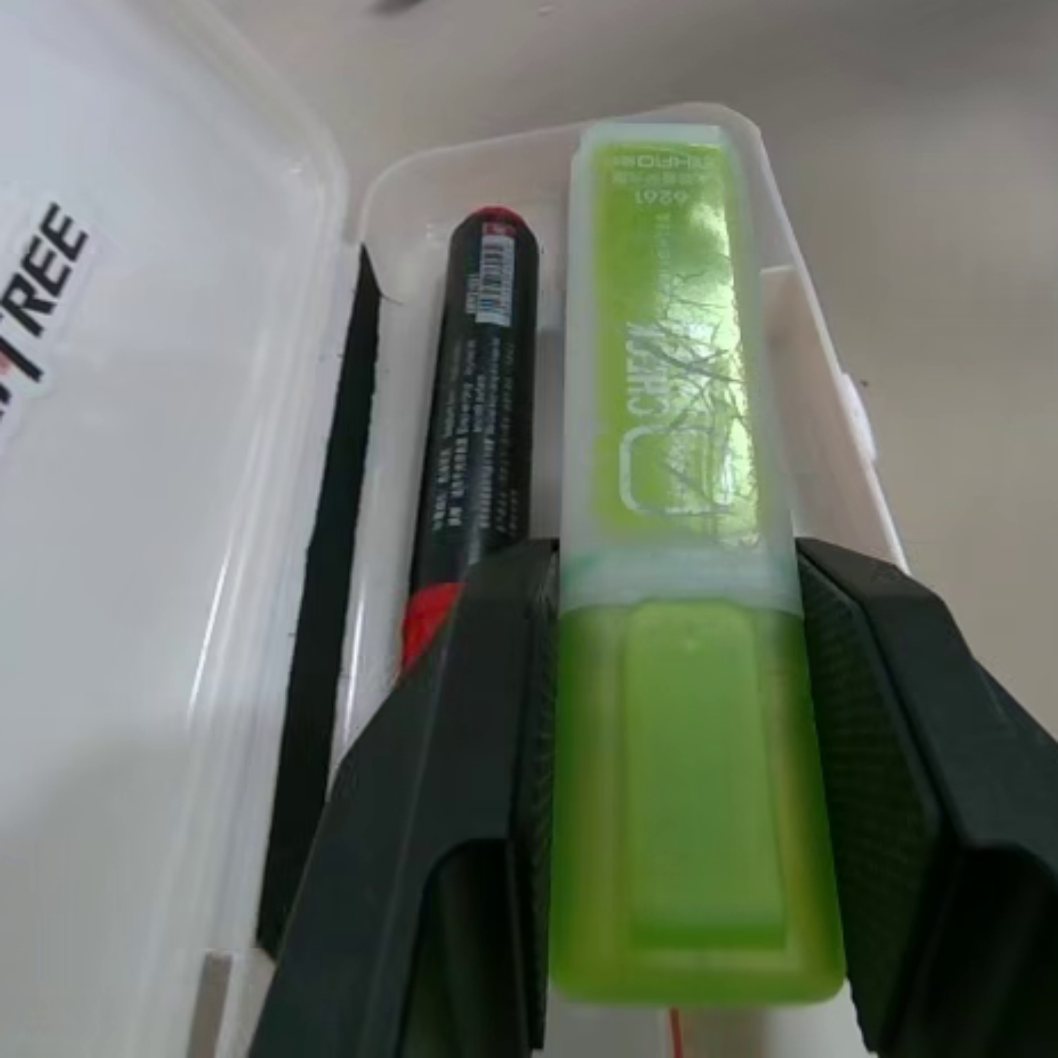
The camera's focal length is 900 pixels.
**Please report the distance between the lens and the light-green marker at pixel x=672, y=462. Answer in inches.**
3.8 inches.

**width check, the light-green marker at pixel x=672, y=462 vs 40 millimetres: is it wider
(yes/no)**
No

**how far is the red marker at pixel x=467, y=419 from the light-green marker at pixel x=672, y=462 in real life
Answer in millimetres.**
approx 58 millimetres

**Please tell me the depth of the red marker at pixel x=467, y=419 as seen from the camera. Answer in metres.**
0.145 metres, roughly.

